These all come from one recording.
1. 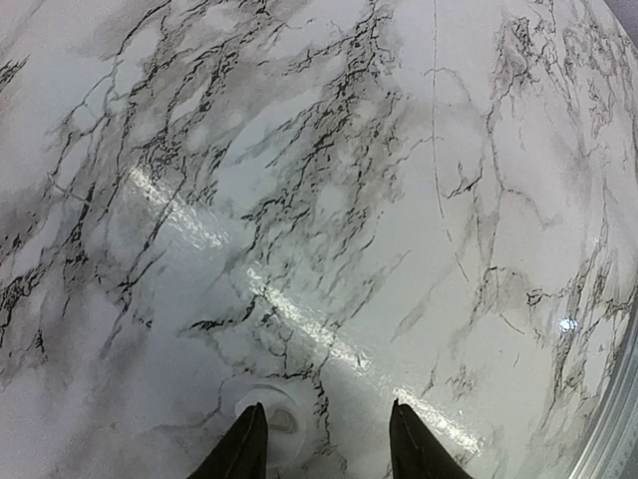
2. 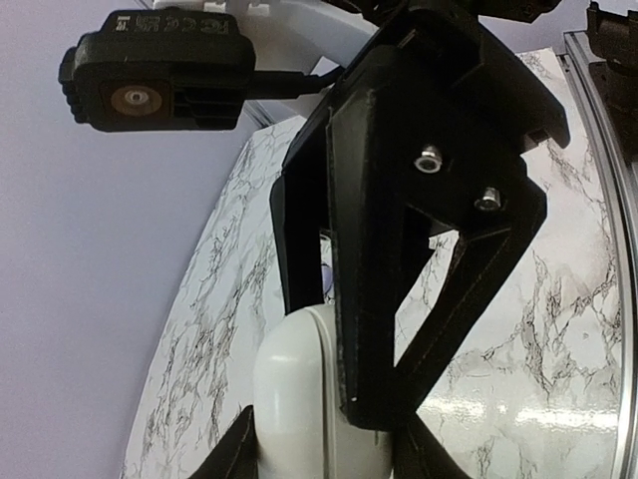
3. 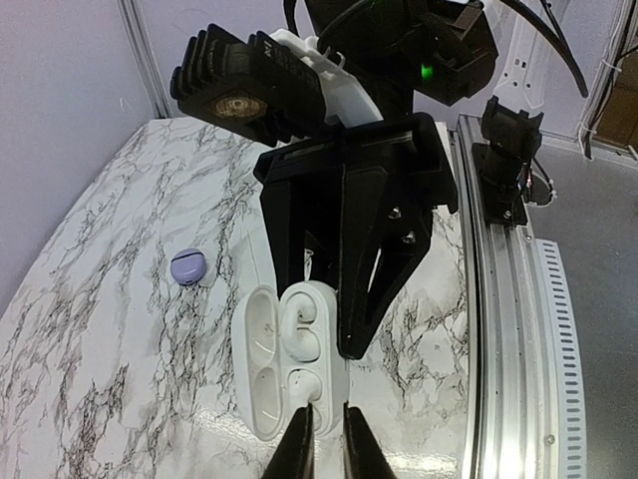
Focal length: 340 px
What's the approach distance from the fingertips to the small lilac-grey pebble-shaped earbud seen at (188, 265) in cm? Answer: 29.3
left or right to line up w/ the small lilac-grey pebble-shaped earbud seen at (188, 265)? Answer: left
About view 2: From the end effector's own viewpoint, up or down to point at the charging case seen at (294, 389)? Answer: up
